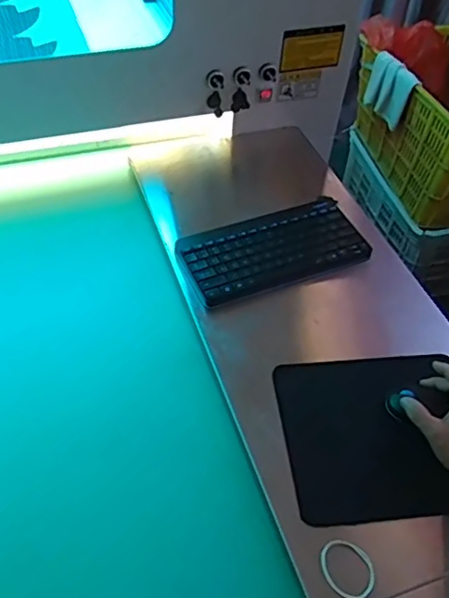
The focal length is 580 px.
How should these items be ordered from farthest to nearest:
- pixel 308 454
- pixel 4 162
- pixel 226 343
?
pixel 4 162 > pixel 226 343 > pixel 308 454

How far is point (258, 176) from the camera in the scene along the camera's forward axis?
46.52 inches

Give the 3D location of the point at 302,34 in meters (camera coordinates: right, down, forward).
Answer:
(0.136, -0.459, 0.993)

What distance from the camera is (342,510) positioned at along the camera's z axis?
65.1cm

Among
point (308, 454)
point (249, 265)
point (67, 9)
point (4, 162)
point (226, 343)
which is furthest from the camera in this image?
point (67, 9)

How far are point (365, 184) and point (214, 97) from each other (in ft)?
3.62

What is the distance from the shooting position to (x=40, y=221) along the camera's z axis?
3.319ft

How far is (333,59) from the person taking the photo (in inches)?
41.02

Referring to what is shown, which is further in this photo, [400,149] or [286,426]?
[400,149]

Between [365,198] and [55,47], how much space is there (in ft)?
3.76

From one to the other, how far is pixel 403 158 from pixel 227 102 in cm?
93.0

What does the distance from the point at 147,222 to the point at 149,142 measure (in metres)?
0.21

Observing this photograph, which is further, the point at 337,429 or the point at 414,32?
the point at 414,32

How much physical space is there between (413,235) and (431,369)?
113.5 cm

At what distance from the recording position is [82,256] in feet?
3.28

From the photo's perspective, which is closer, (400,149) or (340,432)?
(340,432)

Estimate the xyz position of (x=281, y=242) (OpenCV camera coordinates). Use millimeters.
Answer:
(89, -89, 900)

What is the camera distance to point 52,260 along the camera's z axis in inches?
39.88

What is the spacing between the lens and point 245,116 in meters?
1.07

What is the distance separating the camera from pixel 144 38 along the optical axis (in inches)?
54.19

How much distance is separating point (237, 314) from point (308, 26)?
0.56m

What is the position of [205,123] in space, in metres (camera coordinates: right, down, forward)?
(-0.036, -0.327, 1.066)

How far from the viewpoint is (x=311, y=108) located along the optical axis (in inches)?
43.83
